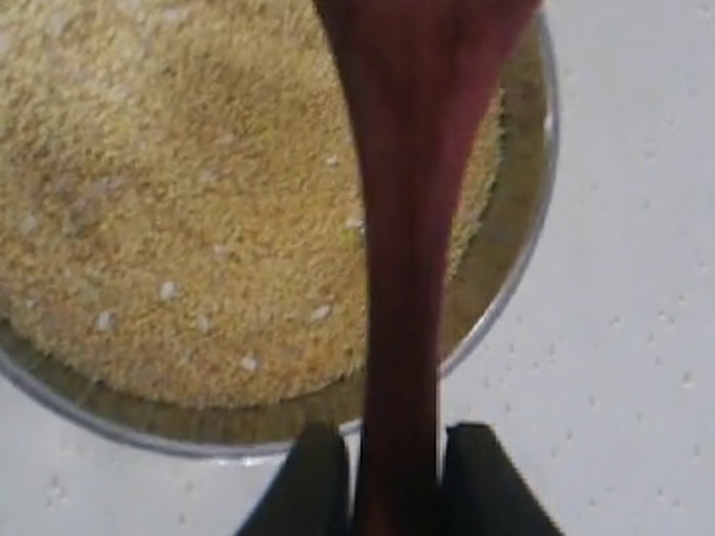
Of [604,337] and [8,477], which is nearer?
[8,477]

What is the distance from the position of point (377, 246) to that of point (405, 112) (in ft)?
0.044

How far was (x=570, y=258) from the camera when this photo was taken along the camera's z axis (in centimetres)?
29.9

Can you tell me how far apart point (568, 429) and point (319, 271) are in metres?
0.115

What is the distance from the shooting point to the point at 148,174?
21.8 cm

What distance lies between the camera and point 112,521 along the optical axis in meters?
0.260

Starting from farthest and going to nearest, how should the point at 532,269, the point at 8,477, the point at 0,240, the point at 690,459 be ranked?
1. the point at 690,459
2. the point at 532,269
3. the point at 8,477
4. the point at 0,240

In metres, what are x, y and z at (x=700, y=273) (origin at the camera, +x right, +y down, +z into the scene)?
(0.111, 0.002, 0.315)

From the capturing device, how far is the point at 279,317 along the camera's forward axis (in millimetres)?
226

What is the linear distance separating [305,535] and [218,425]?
0.124 metres

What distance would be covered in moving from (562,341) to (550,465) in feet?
0.125

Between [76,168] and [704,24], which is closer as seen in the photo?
[76,168]

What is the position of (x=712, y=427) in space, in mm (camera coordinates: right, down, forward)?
(116, 52, 320)

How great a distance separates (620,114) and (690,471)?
118 mm

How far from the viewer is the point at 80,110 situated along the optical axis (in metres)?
0.208

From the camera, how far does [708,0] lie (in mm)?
309

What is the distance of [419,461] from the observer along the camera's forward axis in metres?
0.100

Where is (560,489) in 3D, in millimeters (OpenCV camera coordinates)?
(63, 68, 303)

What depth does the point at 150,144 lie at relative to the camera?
0.217 m

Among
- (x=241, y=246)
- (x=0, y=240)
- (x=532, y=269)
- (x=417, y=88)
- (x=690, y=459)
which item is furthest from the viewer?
(x=690, y=459)

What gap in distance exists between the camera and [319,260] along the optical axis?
22.9cm

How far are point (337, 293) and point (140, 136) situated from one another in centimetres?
5.7

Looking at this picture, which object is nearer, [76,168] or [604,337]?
[76,168]
